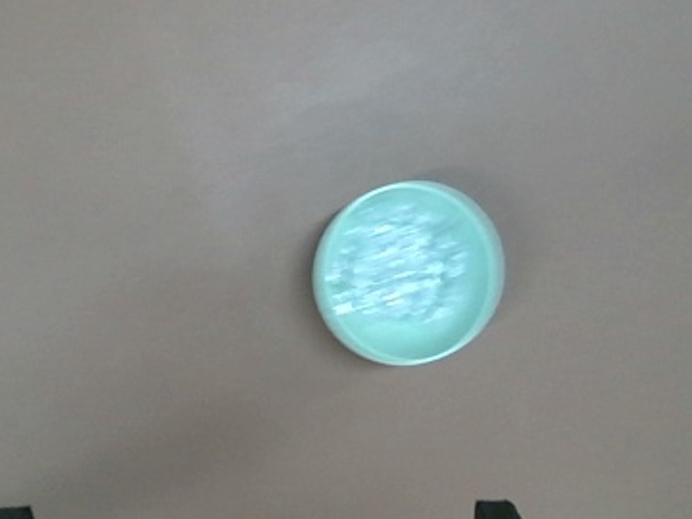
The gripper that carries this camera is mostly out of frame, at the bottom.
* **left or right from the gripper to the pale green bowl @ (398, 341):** right
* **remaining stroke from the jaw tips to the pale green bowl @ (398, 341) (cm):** 40.5
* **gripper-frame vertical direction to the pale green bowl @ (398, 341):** down
